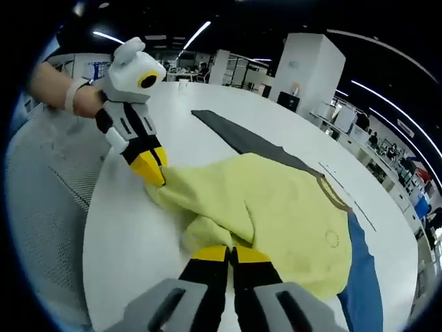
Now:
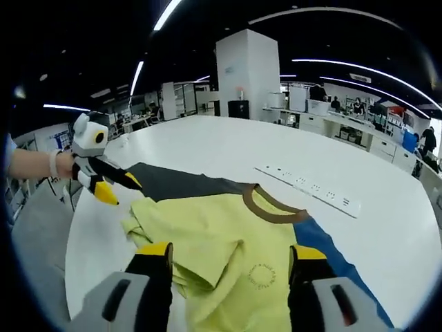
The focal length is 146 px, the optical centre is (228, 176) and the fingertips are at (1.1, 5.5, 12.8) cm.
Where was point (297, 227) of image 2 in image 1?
[349, 216]
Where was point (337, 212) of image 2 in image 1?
[366, 220]
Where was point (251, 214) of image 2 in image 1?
[322, 194]
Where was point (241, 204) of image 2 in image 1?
[316, 184]
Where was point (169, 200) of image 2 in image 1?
[258, 156]
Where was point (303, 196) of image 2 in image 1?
[348, 198]
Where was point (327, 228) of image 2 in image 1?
[362, 226]
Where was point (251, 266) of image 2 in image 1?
[326, 230]
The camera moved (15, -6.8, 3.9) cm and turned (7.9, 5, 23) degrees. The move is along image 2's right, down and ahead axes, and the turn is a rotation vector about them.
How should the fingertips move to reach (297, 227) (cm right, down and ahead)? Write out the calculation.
In image 1: (349, 216)
Lens distortion: too large to triangulate
Depth by eye ≈ 20.6 cm
Right of the camera ≈ 11.0 cm
Down from the camera ≈ 8.2 cm
From the fingertips = (right, down, depth) - fingertips = (11.0, 8.2, 20.6) - (1.1, 5.5, 12.8) = (9.9, 2.7, 7.8) cm
If I closed now, would that point be between the fingertips? no
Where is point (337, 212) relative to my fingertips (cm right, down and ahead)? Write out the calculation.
In image 1: (366, 220)
Lens distortion: too large to triangulate
Depth by eye ≈ 22.6 cm
Right of the camera ≈ 21.6 cm
Down from the camera ≈ 7.2 cm
From the fingertips = (right, down, depth) - fingertips = (21.6, 7.2, 22.6) - (1.1, 5.5, 12.8) = (20.5, 1.7, 9.8) cm
If I closed now, would that point be between the fingertips? no
